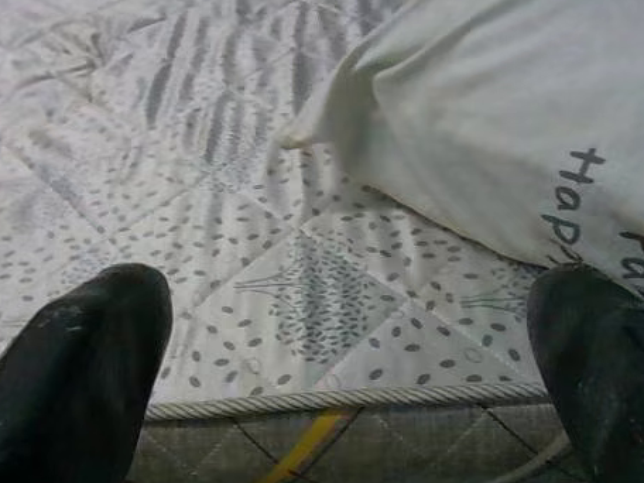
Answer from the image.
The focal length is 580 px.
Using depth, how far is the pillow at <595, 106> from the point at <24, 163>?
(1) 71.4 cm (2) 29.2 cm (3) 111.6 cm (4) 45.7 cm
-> (4) 45.7 cm
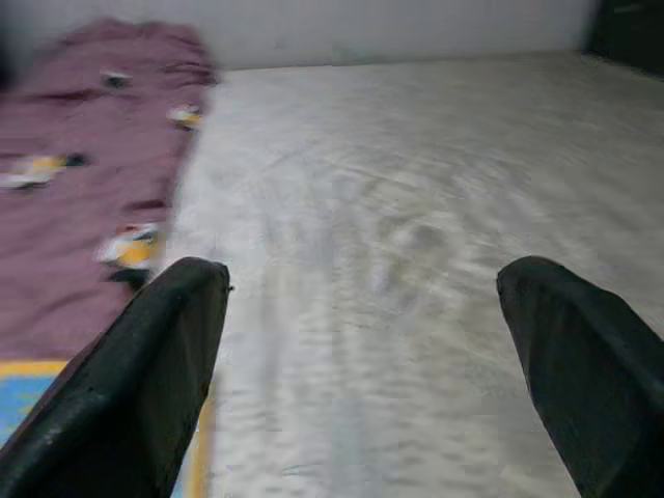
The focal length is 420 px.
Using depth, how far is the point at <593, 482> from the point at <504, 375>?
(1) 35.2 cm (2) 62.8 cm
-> (1) 35.2 cm
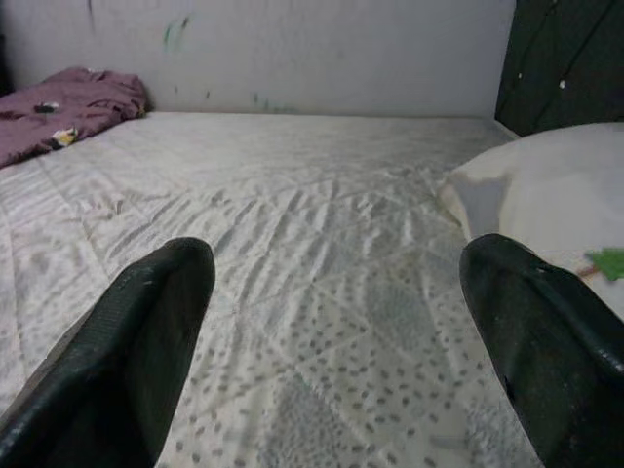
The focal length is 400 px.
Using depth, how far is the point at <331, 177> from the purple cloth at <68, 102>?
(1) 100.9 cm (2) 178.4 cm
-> (1) 100.9 cm
